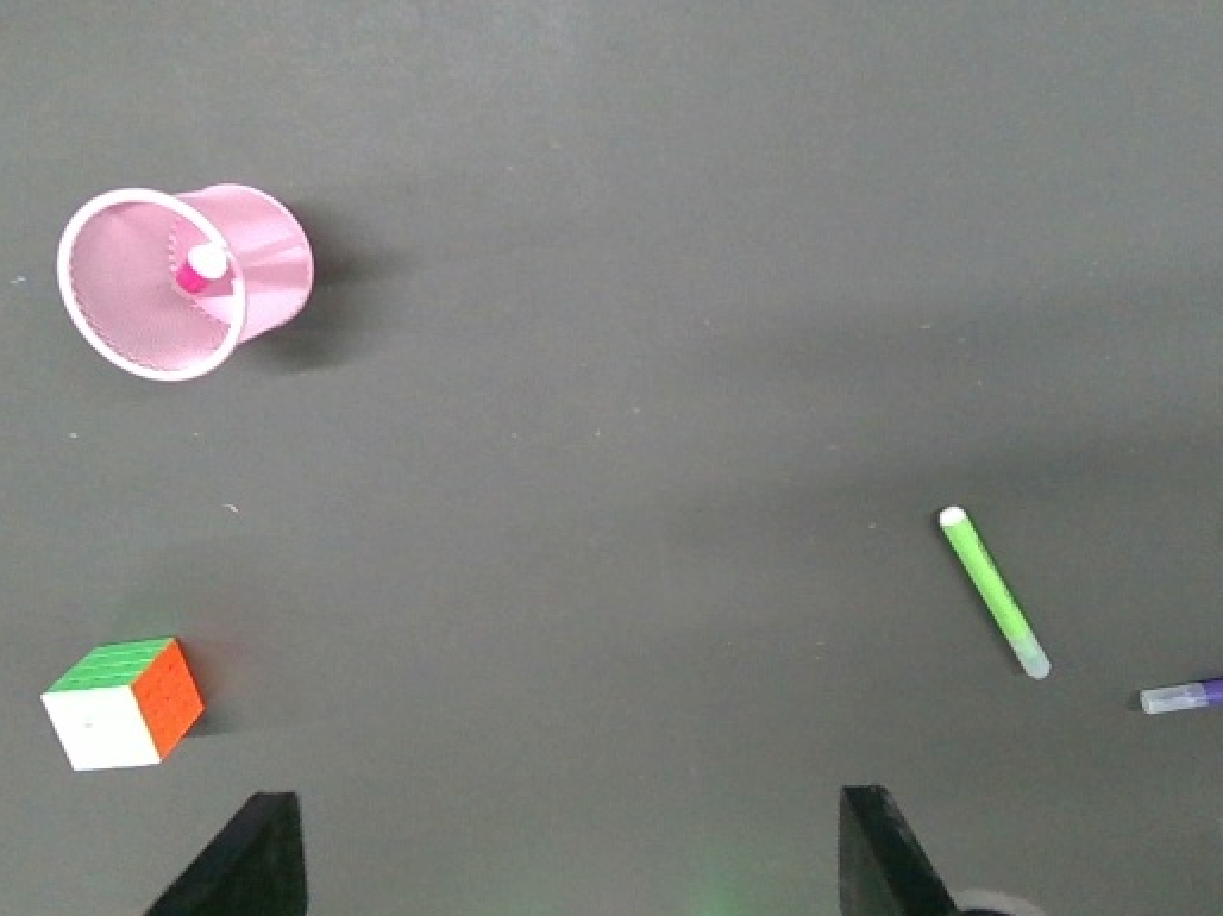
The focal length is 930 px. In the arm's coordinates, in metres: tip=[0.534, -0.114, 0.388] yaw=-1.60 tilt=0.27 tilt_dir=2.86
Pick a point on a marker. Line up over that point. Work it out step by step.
Marker: at (955, 524)
Going straight down, the gripper lands at: (660, 371)
Offset right in the image: about 0.175 m
Offset up in the image: about -0.092 m
Image right, in the arm's axes = (cos(yaw), sin(yaw)) = (cos(-1.60), sin(-1.60)) = (-0.029, -1.000)
Image up, in the arm's axes = (-sin(yaw), cos(yaw)) = (1.000, -0.029)
Move = offset right * image right + offset up * image up = 0.175 * (-0.029, -1.000) + (-0.092) * (1.000, -0.029) = (-0.097, -0.172) m
Goal = tip + move = (0.534, -0.114) + (-0.097, -0.172) = (0.437, -0.286) m
Distance to move = sqrt((-0.097)^2 + (-0.172)^2) = 0.197 m
Lined up to begin with (within 0.02 m)? 0.197 >= 0.02, so no
